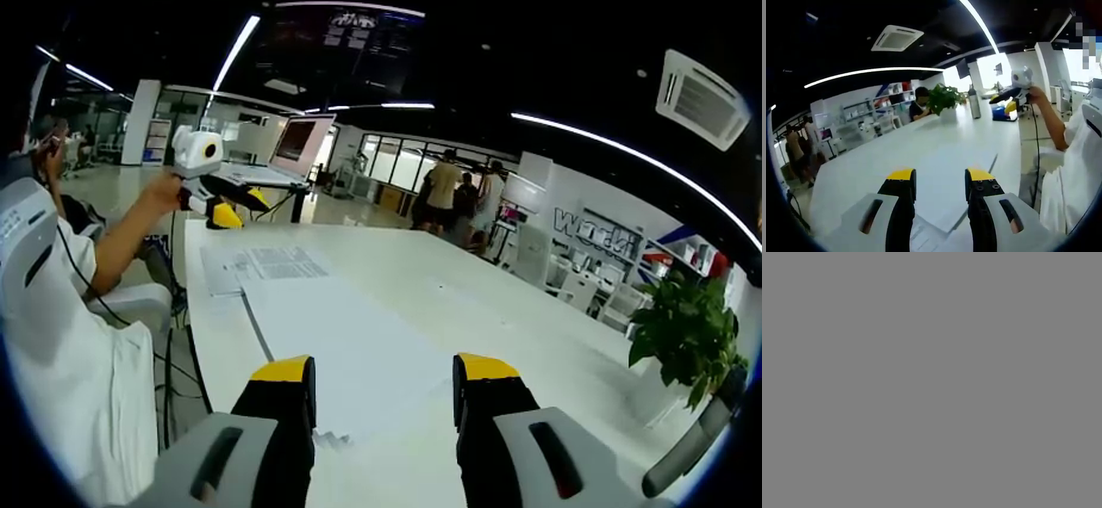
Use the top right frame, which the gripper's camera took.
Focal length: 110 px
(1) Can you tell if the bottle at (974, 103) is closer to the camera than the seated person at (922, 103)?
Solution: yes
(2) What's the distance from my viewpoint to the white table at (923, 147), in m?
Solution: It's about 0.561 meters away.
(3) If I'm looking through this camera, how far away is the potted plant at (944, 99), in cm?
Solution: About 85.5 centimeters from the camera.
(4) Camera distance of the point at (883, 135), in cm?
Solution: Looks like 109.7 centimeters.
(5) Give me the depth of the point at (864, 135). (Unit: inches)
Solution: The point at (864, 135) sits about 84.8 inches away.
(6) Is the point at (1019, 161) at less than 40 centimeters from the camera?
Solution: yes
